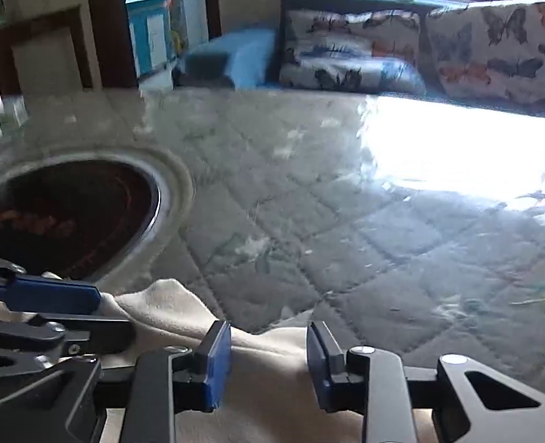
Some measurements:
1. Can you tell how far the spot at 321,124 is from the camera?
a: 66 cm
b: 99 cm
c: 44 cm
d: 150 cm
c: 44 cm
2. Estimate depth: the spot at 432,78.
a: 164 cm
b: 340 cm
a: 164 cm
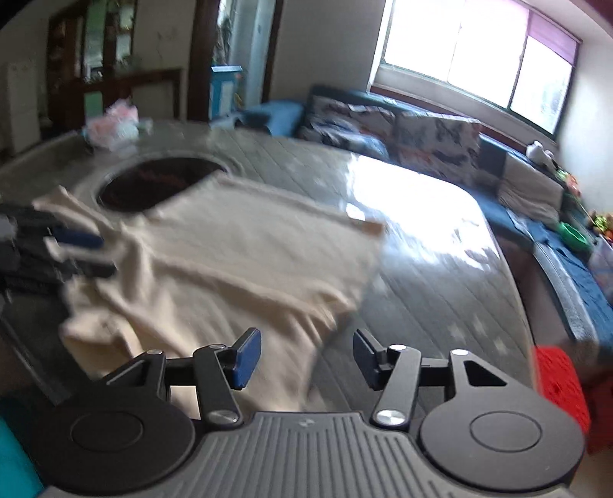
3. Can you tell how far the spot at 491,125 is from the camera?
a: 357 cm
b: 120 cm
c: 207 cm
c: 207 cm
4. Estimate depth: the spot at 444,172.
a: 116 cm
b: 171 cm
b: 171 cm
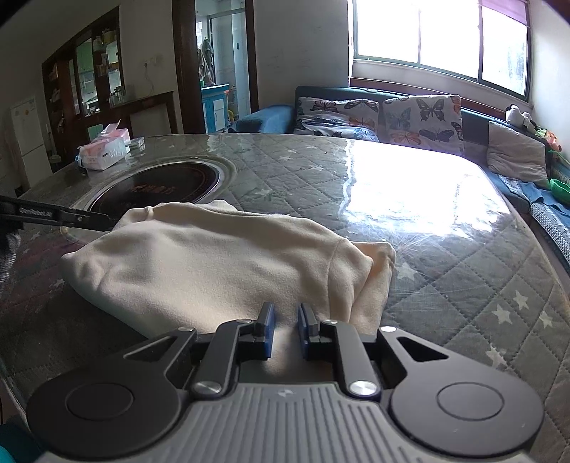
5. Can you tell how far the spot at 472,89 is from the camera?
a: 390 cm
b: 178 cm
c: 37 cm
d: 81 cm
b: 178 cm
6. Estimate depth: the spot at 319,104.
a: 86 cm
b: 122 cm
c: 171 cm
c: 171 cm
